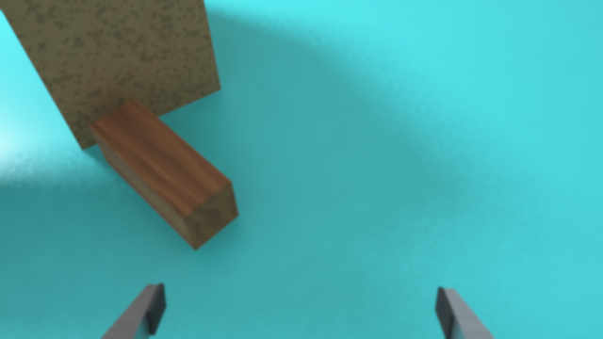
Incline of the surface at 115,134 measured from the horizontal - 0°
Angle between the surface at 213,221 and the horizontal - 90°
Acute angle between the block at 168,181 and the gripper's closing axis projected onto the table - 44°
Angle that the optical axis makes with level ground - 53°
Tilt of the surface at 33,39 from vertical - 0°
